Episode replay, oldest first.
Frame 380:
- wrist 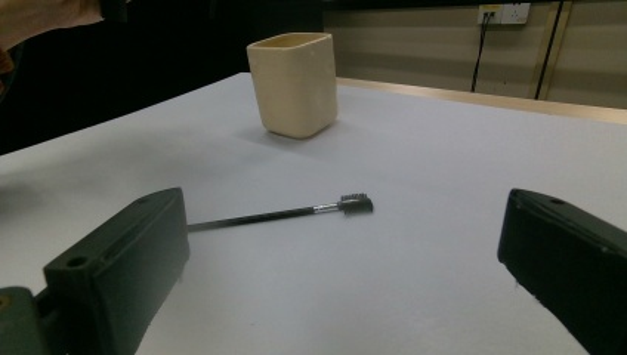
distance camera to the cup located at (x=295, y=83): 35.5cm
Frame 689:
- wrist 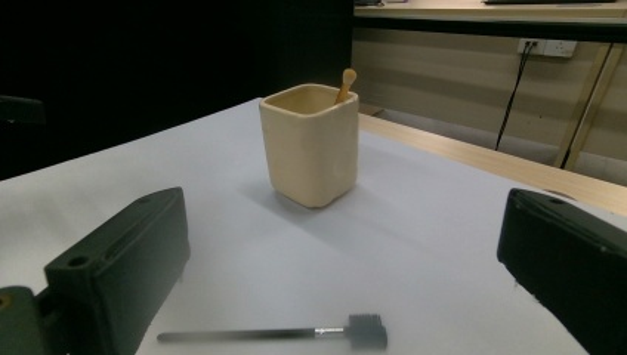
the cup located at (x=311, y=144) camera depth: 30.1cm
